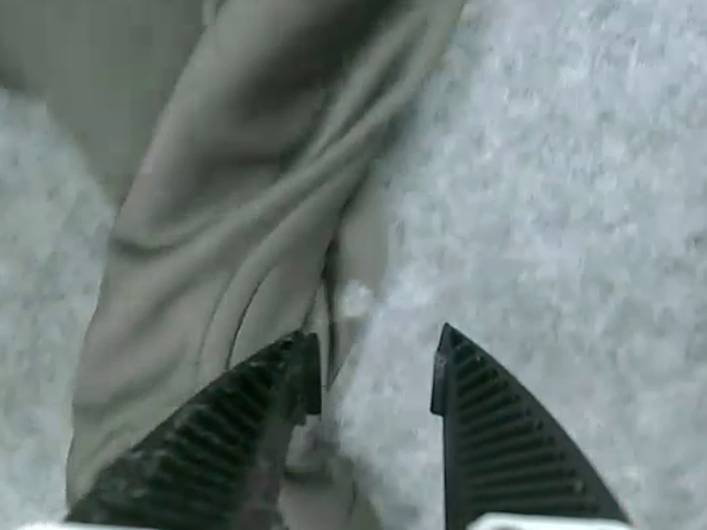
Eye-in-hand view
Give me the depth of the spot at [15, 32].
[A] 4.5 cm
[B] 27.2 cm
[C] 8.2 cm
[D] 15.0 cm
D
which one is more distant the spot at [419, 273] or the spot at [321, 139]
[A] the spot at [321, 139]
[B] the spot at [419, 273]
B
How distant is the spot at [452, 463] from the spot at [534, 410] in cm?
1.9 cm.
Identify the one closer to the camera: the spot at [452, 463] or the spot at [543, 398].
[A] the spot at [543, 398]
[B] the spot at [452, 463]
B
